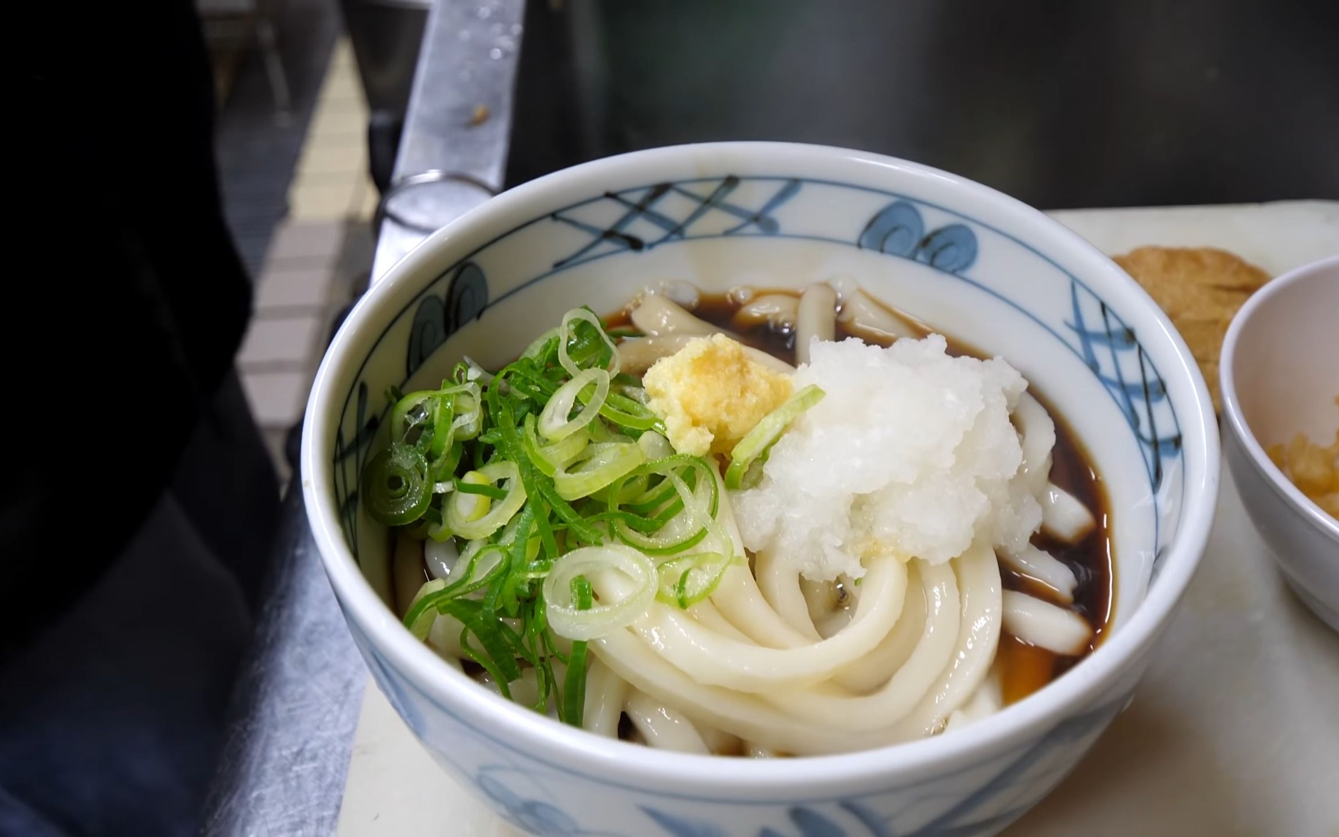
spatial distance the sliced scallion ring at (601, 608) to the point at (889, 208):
11 centimeters
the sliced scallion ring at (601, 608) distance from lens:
22 centimeters
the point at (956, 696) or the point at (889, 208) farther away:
the point at (889, 208)
